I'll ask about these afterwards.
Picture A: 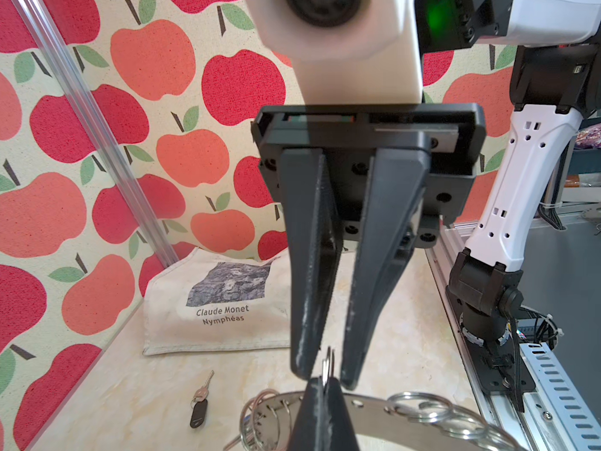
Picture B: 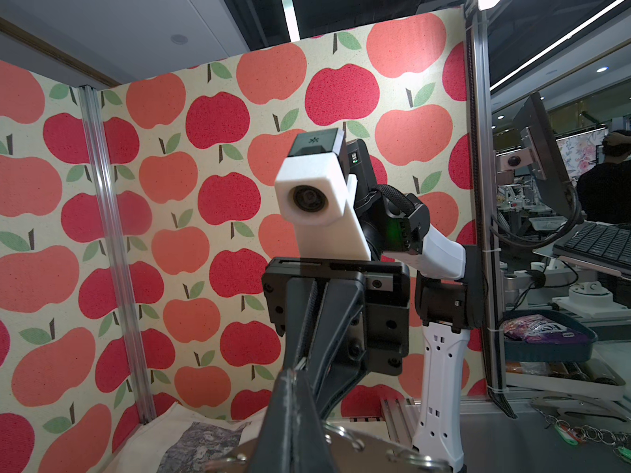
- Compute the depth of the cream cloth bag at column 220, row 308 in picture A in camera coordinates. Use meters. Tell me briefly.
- Roughly 0.560m.
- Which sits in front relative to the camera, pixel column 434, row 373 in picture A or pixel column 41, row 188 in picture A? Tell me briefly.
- Looks like pixel column 434, row 373 in picture A.
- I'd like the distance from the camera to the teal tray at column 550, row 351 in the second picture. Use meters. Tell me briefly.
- Approximately 0.747m.
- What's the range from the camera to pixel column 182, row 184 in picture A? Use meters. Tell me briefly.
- I'd estimate 0.785m.
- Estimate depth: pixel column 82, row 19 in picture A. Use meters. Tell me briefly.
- 0.626m from the camera.
